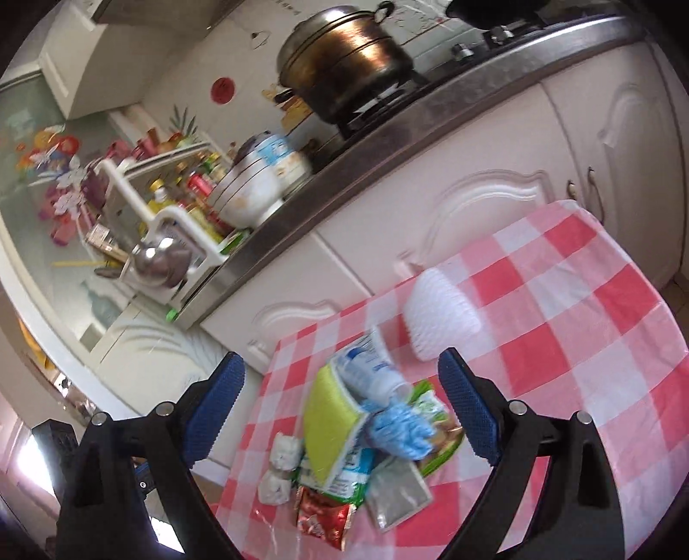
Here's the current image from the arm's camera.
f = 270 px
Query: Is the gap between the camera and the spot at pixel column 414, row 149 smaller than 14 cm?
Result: No
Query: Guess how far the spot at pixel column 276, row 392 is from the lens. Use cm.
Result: 42.0 cm
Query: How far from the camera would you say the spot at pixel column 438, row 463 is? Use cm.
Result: 15.9 cm
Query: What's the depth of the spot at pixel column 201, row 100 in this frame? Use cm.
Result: 69.9 cm
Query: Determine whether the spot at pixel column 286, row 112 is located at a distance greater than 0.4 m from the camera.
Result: Yes
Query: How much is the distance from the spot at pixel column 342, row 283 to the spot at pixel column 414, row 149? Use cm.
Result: 24.0 cm
